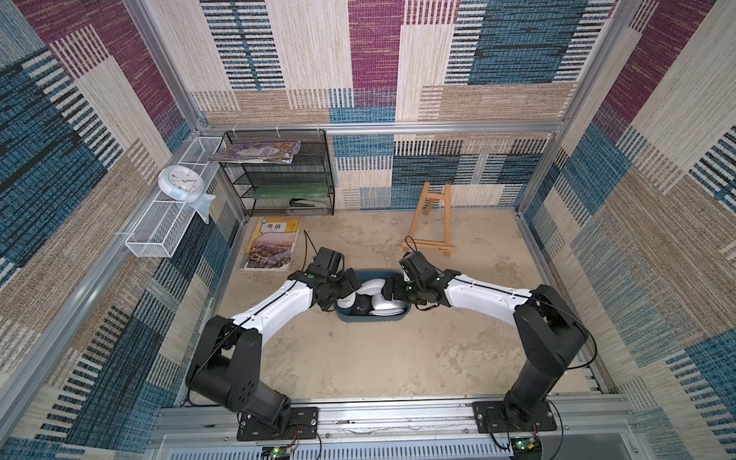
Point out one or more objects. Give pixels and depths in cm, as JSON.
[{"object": "magazine on shelf top", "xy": [249, 152], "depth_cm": 88.4}, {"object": "black wire mesh shelf", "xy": [295, 187], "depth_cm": 113.2}, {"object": "black stapler", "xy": [295, 202], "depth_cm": 111.7}, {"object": "white round clock", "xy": [184, 183], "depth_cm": 76.4}]
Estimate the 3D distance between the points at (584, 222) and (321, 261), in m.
0.819
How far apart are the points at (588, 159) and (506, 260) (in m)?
0.403
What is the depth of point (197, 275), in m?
0.941
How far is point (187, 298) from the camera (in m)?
0.894
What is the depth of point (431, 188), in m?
1.186
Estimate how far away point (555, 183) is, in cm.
103.8
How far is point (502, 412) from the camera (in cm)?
74.8
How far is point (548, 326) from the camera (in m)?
0.515
